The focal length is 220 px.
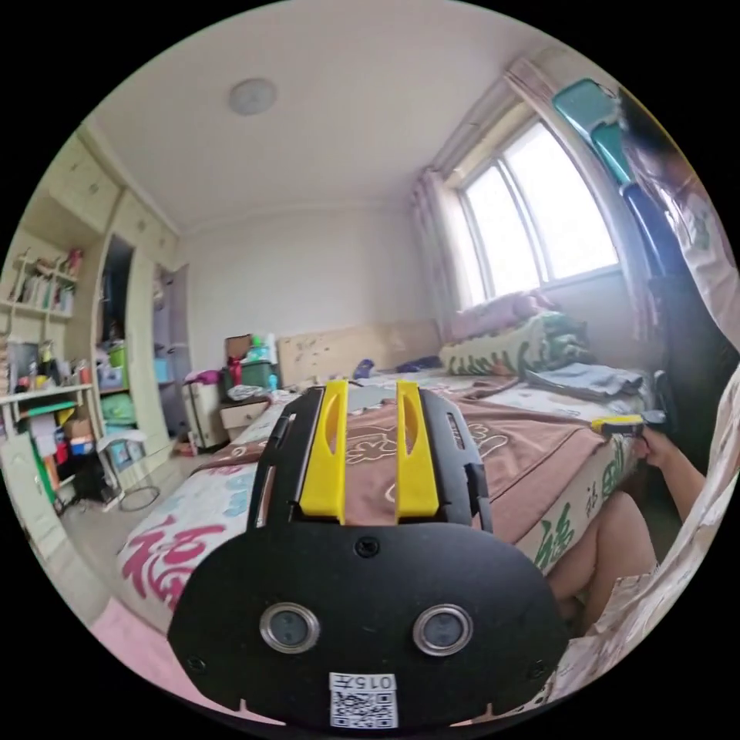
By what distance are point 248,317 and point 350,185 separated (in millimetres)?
2358

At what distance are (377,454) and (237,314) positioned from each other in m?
2.78

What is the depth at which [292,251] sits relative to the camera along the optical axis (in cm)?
258.6

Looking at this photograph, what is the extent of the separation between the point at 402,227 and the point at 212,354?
3.33 m

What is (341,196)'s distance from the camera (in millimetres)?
2591

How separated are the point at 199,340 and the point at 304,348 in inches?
56.92

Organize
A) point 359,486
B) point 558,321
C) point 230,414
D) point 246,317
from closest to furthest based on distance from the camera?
point 359,486
point 558,321
point 230,414
point 246,317

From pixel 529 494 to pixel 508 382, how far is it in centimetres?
98.7

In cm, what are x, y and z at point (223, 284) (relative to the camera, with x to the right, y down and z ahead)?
(-200.3, -123.8, 233.1)

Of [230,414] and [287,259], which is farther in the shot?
[287,259]

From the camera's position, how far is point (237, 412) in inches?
73.54

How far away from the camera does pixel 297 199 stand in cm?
240.4

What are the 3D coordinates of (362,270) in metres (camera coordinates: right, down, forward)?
(-0.161, -1.501, 2.841)

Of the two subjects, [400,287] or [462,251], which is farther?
[400,287]

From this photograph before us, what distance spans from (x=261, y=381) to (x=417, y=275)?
2.59 m

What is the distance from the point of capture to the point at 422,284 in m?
3.05

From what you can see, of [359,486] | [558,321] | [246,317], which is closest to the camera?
[359,486]

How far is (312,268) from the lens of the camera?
2.67 m

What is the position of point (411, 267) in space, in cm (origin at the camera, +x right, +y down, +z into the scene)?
(55.9, -166.5, 300.0)

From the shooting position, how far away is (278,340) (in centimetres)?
255.6

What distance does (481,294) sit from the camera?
2290 mm

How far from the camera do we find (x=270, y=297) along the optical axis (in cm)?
253.4

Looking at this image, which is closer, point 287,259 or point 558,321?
point 558,321
